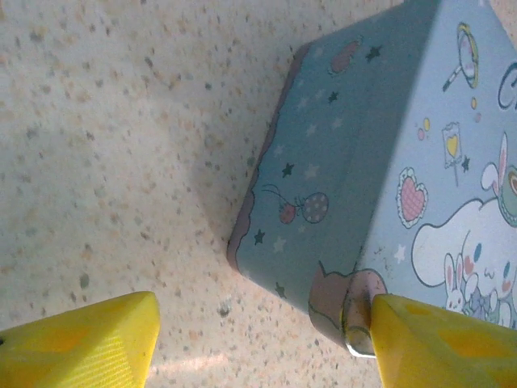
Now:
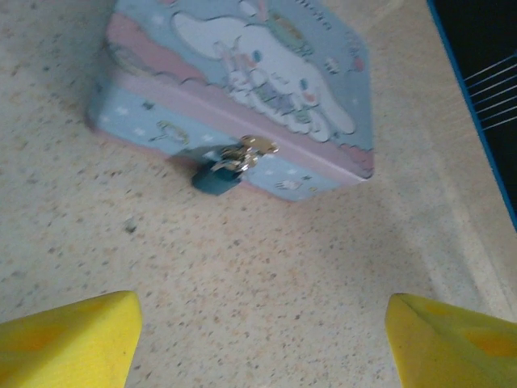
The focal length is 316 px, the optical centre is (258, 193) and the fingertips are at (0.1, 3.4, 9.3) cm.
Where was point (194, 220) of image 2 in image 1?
[289, 311]
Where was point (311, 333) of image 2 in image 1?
out of view
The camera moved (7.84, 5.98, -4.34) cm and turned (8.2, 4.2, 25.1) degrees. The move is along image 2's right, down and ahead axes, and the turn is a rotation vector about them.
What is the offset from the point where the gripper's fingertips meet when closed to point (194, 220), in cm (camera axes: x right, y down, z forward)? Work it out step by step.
Same point in image 1: (289, 311)
Lens distortion: small
Corrected for the turn = (289, 311) rotated by (-8.2, -4.2, -25.1) degrees = (327, 342)
Shift in x = 327 - 194 = 133 px
Pixels from centre = 327 - 258 = 69 px
Depth = (focal length * move right - pixels from centre * move ahead) / shift = (316 * 7.84 - 69 * (-4.34)) / 133 = (2477.44 - (-299.46)) / 133 = 2776.9 / 133 = 20.9 cm
Right of the camera = (x - centre x) * depth / focal length = (194 - 258) * 20.9 / 316 = -4.2 cm
Down from the camera = (y - centre y) * depth / focal length = (220 - 193) * 20.9 / 316 = 1.8 cm
From the fingertips = (right, down, depth) - fingertips = (-4.2, 1.8, 20.9) - (0.1, 3.4, 9.3) = (-4.3, -1.6, 11.6) cm
Is that point where the fingertips would close? no
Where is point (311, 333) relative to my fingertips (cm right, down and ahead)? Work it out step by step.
Same point in image 1: out of view, so can't triangulate
Depth by eye ~ 23.8 cm
Right of the camera = (x - centre x) * depth / focal length = (311 - 258) * 23.8 / 316 = 4.0 cm
Down from the camera = (y - centre y) * depth / focal length = (333 - 193) * 23.8 / 316 = 10.5 cm
From the fingertips = (right, down, depth) - fingertips = (4.0, 10.5, 23.8) - (0.1, 3.4, 9.3) = (3.9, 7.1, 14.5) cm
Is that point where the fingertips would close? no
